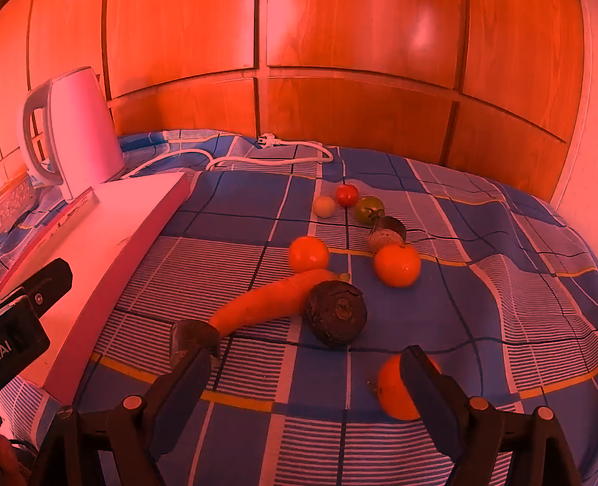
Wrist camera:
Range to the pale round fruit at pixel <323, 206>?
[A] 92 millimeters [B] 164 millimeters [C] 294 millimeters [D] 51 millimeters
C
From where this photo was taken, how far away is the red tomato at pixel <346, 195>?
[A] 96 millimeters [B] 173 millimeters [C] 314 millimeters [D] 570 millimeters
C
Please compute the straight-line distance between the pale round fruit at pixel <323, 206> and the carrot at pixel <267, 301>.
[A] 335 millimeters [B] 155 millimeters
B
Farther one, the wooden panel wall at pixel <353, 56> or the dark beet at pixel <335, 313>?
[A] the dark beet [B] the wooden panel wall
B
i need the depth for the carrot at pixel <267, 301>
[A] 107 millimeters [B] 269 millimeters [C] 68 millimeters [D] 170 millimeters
D
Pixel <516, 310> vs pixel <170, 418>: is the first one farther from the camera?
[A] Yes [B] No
A
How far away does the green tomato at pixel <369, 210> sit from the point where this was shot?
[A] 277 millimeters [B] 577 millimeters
A
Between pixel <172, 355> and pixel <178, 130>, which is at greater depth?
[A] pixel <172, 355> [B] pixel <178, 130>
B
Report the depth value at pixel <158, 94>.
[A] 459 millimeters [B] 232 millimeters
A
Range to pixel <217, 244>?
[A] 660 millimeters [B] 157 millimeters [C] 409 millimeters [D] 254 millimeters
D
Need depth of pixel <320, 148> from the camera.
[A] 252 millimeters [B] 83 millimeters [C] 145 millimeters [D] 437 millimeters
D
